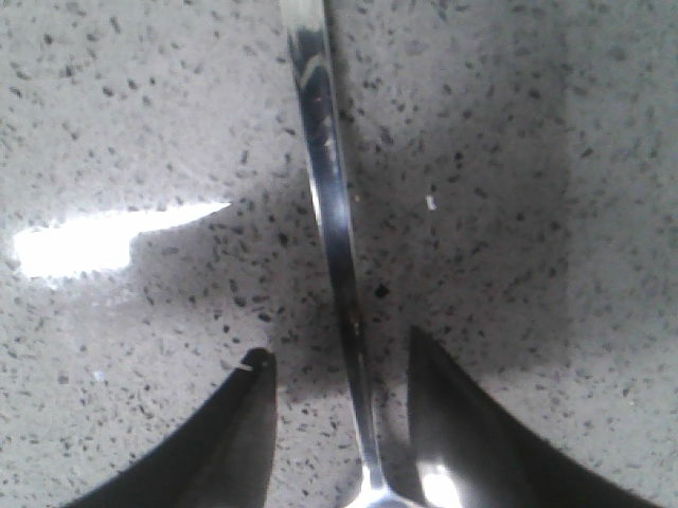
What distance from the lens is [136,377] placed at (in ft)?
0.433

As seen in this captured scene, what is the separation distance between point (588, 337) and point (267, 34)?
0.105 metres

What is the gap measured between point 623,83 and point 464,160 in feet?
0.121

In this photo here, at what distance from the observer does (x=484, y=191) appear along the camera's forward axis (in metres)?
0.120

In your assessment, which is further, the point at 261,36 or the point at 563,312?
the point at 563,312

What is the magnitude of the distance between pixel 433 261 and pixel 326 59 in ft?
0.171

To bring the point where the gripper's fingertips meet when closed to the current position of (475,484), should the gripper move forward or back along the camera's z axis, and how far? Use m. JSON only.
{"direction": "back", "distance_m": 0.047}

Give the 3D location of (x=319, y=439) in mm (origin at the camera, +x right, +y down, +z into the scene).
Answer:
(-4, 53, 139)

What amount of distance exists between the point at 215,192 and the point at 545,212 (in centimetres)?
7.6

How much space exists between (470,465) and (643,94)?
0.090m

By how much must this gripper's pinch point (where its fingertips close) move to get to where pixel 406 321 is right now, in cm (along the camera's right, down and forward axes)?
(1.4, -1.2, 1.3)

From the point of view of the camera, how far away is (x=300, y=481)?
143 mm

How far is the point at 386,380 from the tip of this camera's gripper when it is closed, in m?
0.020

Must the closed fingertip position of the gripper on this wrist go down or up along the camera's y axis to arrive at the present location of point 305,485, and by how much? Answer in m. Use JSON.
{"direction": "down", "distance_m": 0.035}

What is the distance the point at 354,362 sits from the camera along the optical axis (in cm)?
13.1

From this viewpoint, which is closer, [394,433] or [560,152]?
[560,152]

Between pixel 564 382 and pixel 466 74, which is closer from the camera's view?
pixel 466 74

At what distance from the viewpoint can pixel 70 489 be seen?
0.142 m

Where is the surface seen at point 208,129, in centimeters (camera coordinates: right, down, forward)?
(-2.8, -2.4, 11.4)

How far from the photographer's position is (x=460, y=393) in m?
0.090

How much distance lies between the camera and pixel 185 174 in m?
0.116

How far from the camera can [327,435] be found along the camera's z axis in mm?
139

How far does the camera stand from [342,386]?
0.134 m

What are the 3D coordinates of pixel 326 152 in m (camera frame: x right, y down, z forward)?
(-0.002, -0.020, 0.115)

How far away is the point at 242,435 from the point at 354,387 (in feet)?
0.188
